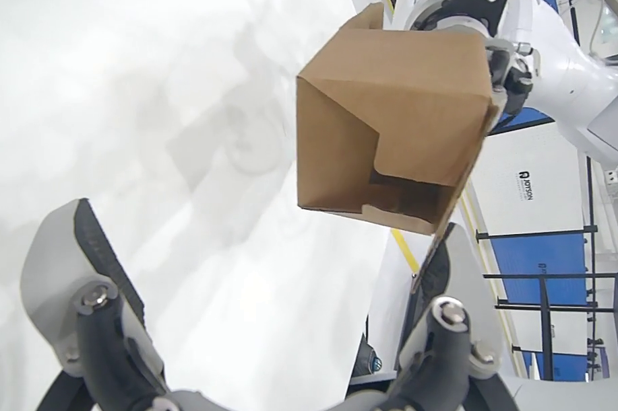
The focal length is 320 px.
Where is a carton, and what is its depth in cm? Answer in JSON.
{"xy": [397, 113], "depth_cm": 13.3}
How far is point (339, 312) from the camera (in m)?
0.422
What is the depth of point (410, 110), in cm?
13.0
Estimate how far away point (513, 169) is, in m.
3.042
